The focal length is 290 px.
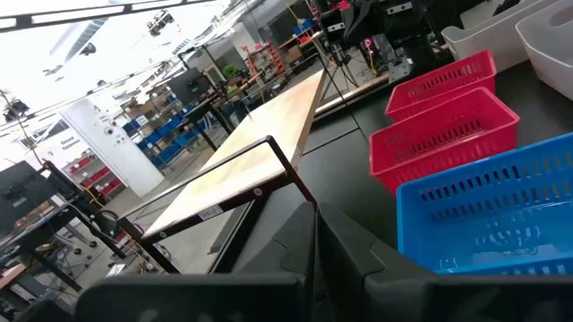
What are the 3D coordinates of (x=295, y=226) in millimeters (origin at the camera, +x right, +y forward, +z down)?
(2, 82, 18)

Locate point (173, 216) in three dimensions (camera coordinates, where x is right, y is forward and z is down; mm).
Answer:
(-138, 344, 62)

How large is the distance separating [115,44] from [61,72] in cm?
77.0

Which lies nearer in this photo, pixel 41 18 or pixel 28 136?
pixel 41 18

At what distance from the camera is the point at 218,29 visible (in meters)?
4.296

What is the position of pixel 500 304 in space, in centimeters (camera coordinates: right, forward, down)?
(2.7, 3.6, 1.8)

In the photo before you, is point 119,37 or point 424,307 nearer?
point 424,307

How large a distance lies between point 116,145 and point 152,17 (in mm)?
1920

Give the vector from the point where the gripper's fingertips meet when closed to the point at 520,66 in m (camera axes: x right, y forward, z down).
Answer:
(0.390, 0.385, -0.187)

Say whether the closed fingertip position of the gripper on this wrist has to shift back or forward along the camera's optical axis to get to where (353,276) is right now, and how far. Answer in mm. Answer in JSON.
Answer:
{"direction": "back", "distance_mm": 46}

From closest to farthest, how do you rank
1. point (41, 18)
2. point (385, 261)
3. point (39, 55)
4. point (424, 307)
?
point (424, 307) → point (385, 261) → point (41, 18) → point (39, 55)

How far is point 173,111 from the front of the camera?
4.377m

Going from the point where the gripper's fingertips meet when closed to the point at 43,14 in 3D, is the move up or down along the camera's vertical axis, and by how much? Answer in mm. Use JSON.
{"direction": "up", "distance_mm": 1581}

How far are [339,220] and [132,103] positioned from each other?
190.64 inches

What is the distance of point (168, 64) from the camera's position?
14.242 ft

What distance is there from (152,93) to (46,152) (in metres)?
1.571

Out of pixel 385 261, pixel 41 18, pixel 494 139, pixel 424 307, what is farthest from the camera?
pixel 41 18

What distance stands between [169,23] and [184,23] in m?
0.224

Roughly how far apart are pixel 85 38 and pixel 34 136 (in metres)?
1.451

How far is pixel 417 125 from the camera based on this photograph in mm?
413

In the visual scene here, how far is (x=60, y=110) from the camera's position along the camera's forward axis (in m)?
3.732

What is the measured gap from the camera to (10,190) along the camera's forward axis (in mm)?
2408

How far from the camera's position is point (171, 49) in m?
4.360

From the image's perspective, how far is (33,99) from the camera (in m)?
3.673

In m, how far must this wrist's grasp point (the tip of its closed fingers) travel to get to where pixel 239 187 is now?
0.204

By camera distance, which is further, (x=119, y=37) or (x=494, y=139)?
(x=119, y=37)

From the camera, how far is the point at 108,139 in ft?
13.325
